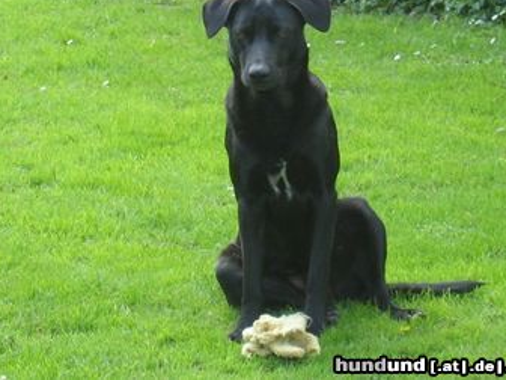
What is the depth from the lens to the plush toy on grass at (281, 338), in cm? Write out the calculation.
Opposite edges: (241, 341), (317, 337)
True span parallel to the image plane ≈ 30.6 cm
Span in the image = √((317 - 241)² + (341 - 337)²) = 76 px
Focal length ≈ 1370 px
Distance from the camera = focal length × true span / span in the image = 1370 × 30.6 / 76 = 551.6 cm
